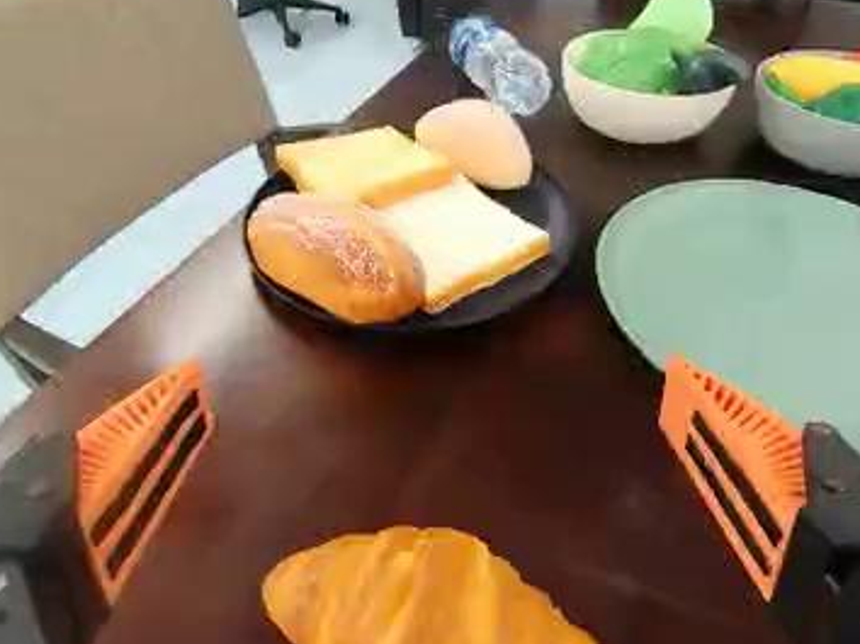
Query: Find the depth of the bottle seen at [501, 66].
Result: roughly 60.7 centimeters
Query: Find the depth of the bread slice seen at [470, 241].
Result: roughly 42.1 centimeters
Query: Find the depth of the croissant.
Result: roughly 21.4 centimeters
Query: Find the depth of the dark plate seen at [540, 200].
Result: roughly 48.4 centimeters
